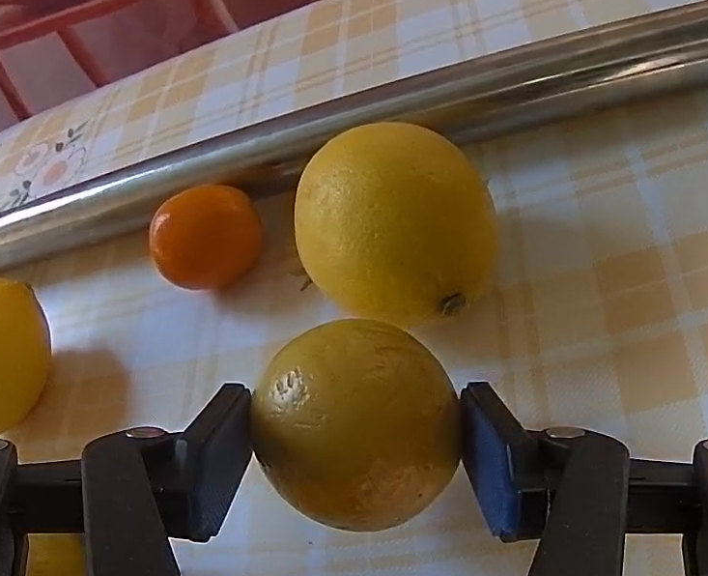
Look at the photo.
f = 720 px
- Tell me the distance between the surface at (429,108) and the surface at (49,345).
- Around 16.5 centimeters
- Okay, how far behind the surface at (686,288) does the surface at (104,409) sit?
- Around 6.7 centimeters
- Which of the surface at (49,345) and the surface at (511,320) is at the greater distance from the camera?
- The surface at (49,345)
